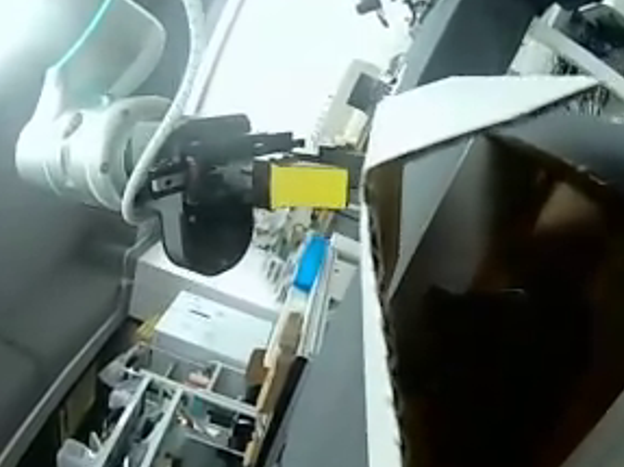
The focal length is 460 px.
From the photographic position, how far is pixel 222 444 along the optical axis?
326.1cm

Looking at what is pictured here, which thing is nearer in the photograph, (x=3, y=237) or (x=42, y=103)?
(x=42, y=103)

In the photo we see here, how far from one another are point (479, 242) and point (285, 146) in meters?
0.144

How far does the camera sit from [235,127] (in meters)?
0.297

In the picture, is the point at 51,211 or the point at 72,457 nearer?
the point at 72,457

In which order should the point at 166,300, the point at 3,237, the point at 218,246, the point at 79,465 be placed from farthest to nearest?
the point at 166,300 → the point at 3,237 → the point at 79,465 → the point at 218,246

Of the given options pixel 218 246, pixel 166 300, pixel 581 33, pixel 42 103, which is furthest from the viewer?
pixel 166 300

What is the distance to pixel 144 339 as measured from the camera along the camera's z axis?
3.945 m

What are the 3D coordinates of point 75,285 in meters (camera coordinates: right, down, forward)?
(-2.389, 0.409, 4.144)

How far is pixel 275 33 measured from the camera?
441.9 cm

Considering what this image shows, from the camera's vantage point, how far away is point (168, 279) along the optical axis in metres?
4.847

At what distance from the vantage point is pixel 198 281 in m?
4.845

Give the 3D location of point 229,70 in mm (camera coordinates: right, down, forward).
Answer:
(-904, -1744, 4608)

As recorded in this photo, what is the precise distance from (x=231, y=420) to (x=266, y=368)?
1.751 meters

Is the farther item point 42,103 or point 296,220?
point 296,220

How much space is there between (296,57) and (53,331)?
3.515m

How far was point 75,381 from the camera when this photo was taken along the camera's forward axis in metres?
3.856

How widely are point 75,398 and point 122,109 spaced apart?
15.572 ft

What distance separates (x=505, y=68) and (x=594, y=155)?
102.6 cm

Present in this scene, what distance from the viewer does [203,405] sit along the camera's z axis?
3633mm

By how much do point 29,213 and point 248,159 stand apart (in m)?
4.099

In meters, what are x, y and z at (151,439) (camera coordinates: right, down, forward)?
(-1.239, 1.448, 2.990)

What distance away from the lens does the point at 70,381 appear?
374.1 centimetres
